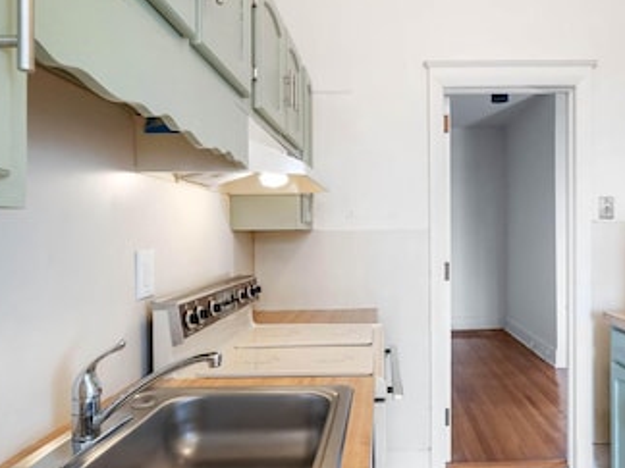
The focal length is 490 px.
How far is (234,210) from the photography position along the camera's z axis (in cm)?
216

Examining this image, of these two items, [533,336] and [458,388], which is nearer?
[458,388]

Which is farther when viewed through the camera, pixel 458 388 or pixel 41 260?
pixel 458 388

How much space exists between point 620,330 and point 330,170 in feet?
4.96

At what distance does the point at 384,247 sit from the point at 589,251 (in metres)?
1.01

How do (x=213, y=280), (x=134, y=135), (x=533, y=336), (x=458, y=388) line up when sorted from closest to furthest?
(x=134, y=135)
(x=213, y=280)
(x=458, y=388)
(x=533, y=336)

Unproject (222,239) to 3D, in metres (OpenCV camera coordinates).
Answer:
(-0.33, 0.02, 2.06)

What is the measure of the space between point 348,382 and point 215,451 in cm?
35

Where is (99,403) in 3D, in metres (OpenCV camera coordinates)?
(-0.38, 0.31, 0.99)

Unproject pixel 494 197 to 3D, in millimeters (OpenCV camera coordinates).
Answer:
(2139, -425, 5355)

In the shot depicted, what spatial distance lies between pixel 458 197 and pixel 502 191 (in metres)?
0.53

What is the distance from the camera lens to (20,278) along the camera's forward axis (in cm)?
98

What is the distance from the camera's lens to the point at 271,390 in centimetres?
123

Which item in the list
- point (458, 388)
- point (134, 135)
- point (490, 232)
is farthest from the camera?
point (490, 232)

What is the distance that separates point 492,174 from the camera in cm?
537

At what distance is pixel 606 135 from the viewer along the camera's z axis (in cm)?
219

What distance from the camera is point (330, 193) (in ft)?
8.00

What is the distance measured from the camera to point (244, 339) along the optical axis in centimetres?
182

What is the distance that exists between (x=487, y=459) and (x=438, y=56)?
6.79 feet

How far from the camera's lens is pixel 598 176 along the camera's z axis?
2.19 m

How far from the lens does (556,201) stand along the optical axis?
3.60 metres

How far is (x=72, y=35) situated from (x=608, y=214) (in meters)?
2.34

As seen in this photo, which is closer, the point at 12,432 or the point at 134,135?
the point at 12,432
